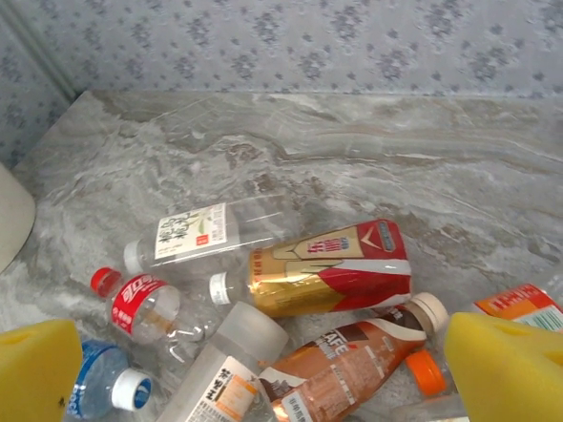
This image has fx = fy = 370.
Moving the white cap near 131,390 horizontally to reach the brown bottle near 320,383: right or left? -> right
Looking at the photo, should the gripper move up or down to decrease its distance from the brown bottle near 320,383? -> down
